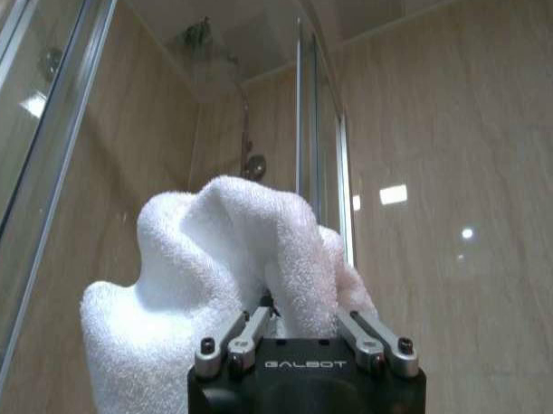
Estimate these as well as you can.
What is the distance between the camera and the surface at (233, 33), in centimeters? Approximately 108 cm.
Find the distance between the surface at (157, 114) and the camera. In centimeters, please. 110 cm.
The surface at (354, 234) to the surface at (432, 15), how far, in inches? Around 25 in, point to point.
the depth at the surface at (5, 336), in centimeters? It's 38 cm away.
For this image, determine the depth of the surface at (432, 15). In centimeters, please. Approximately 99 cm.
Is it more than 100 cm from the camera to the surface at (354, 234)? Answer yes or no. No
